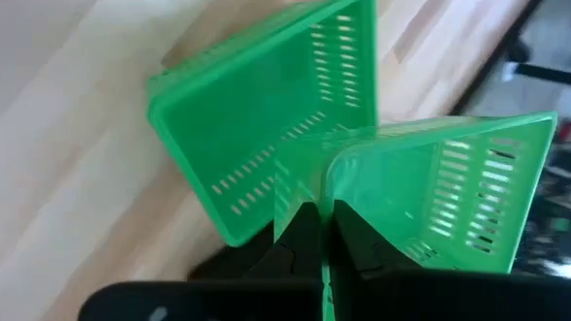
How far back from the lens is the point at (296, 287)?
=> 3 cm
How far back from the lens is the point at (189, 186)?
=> 26 cm
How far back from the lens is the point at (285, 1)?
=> 24 cm
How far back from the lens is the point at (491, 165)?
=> 19 cm
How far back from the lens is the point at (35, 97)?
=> 16 cm
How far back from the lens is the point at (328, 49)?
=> 25 cm
